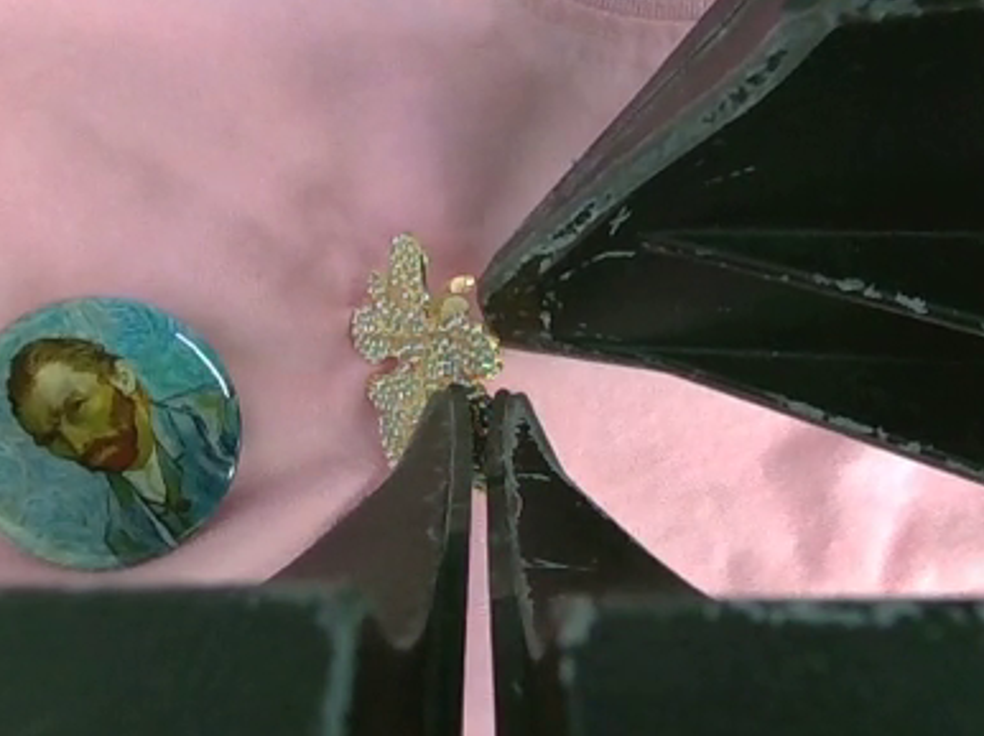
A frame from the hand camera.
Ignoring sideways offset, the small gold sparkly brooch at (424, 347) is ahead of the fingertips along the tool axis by 18mm.
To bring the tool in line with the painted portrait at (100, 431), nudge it left.
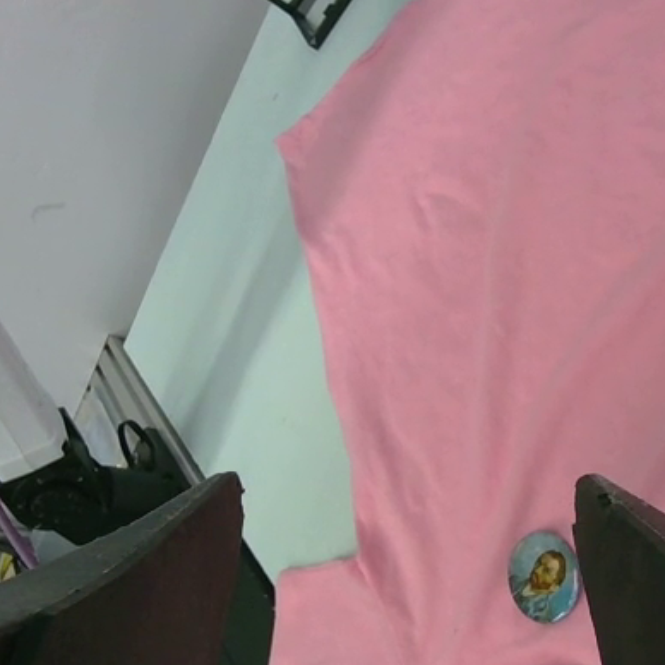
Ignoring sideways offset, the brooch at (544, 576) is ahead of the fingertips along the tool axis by 59mm.
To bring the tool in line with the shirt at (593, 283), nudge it right.
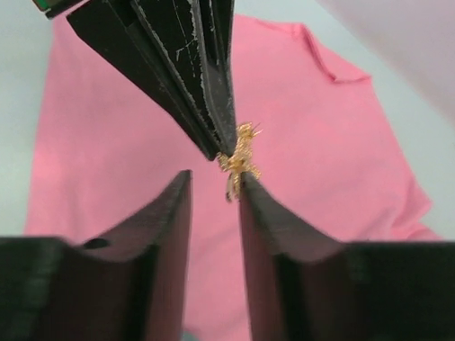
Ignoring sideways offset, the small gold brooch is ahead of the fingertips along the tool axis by 16mm.
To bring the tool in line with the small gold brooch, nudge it right.
